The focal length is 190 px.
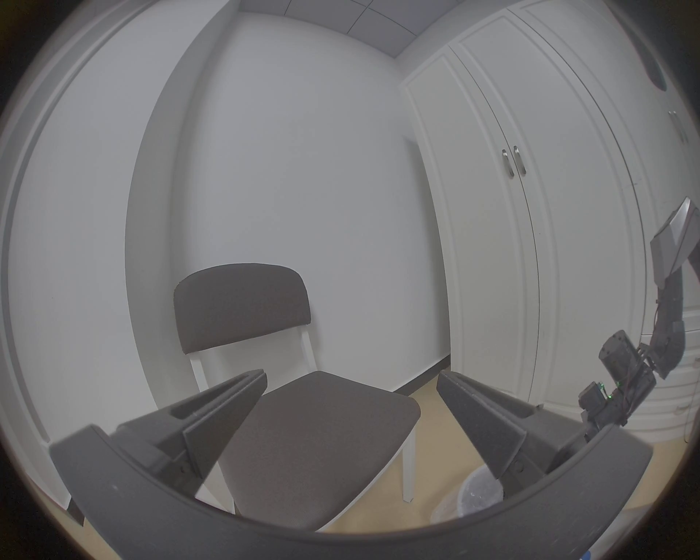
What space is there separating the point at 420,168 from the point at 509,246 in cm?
85.1

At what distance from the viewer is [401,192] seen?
3.258 ft

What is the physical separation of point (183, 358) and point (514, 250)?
117.7cm

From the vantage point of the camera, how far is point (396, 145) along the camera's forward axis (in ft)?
3.304

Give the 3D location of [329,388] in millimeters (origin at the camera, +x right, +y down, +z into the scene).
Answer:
(-55, 287, 460)

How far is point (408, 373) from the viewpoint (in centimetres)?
97.2

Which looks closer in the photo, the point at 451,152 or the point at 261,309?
the point at 261,309

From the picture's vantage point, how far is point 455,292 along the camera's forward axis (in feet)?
2.552

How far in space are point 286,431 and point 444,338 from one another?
1141mm

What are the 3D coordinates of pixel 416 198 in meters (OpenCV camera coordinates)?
(0.408, -0.505, 1.059)

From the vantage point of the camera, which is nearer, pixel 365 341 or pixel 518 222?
pixel 518 222

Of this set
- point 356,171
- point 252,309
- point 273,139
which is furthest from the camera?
point 356,171

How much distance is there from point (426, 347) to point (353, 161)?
1.111 m

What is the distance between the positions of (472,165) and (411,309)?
748mm

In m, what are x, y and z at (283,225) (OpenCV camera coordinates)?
(-0.248, -0.207, 0.666)

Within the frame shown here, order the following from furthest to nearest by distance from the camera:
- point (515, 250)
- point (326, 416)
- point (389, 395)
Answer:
point (515, 250) > point (389, 395) > point (326, 416)

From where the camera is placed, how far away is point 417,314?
3.334ft

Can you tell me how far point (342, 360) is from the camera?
76.9 centimetres

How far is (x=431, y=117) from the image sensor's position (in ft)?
2.212

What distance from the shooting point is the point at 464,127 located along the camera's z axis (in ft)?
1.865

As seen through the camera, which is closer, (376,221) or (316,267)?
(316,267)

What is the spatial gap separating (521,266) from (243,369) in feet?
3.412

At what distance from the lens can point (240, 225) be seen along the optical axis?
0.586 metres
